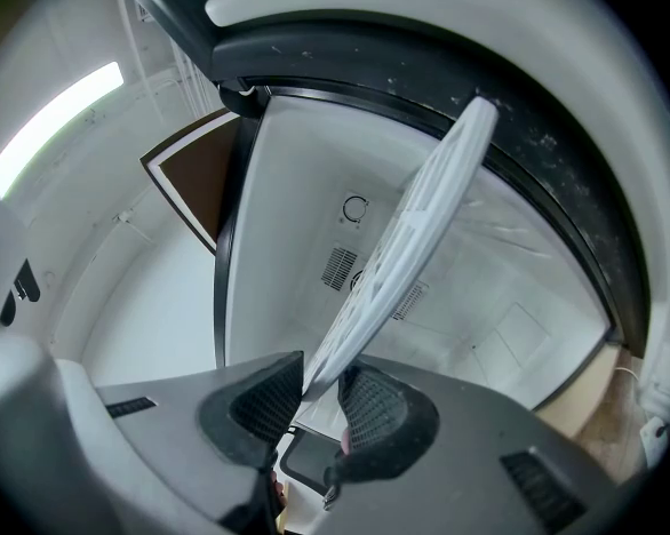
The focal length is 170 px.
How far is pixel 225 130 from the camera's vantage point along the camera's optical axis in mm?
88

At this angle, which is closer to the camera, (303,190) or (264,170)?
(264,170)

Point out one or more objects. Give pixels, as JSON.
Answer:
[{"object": "shelf", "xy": [416, 236]}]

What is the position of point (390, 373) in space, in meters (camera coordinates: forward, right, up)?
(0.075, 0.028, -0.052)

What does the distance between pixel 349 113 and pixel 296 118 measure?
0.122 ft

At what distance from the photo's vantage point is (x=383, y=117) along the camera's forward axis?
0.077 m

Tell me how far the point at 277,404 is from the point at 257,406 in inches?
0.76

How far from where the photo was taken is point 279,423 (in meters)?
0.076

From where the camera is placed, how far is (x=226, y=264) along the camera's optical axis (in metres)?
0.145

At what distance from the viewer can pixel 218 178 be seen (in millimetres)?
106

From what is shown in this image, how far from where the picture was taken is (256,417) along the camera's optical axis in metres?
0.058

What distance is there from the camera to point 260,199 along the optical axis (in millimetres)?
123

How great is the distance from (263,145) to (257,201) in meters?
0.042

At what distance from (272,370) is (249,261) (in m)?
0.113

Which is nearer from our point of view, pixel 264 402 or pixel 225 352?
pixel 264 402

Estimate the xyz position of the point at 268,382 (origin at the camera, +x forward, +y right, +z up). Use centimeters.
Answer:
(6.7, -3.0, -5.3)

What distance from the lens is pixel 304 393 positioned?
0.324 feet

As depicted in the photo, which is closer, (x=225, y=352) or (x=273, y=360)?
(x=273, y=360)
